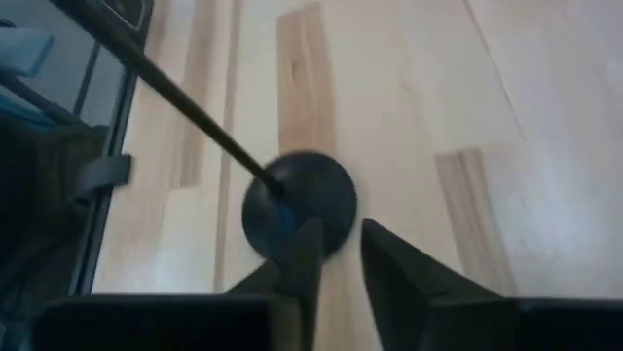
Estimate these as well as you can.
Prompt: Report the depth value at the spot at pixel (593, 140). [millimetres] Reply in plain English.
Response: Approximately 148 mm.

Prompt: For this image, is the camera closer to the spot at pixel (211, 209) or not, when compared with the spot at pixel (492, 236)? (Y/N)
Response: N

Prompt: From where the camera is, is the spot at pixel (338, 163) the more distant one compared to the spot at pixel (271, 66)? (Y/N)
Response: N

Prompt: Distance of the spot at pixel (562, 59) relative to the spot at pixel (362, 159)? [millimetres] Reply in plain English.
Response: It's about 116 mm.

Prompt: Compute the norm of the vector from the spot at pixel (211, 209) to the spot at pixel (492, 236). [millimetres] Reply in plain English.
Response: Roughly 161 mm.

